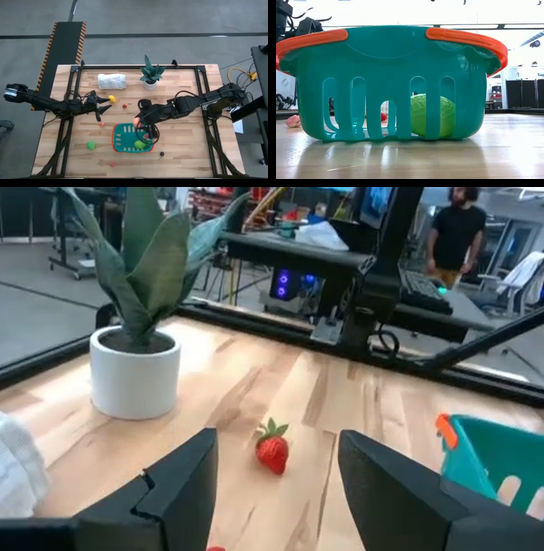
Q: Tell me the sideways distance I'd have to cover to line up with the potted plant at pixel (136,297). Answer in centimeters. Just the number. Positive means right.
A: -12.7
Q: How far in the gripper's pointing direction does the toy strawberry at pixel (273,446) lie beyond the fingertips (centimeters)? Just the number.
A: 24.5
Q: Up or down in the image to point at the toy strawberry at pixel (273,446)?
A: down
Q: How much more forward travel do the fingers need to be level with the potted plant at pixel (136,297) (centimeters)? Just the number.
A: 29.1
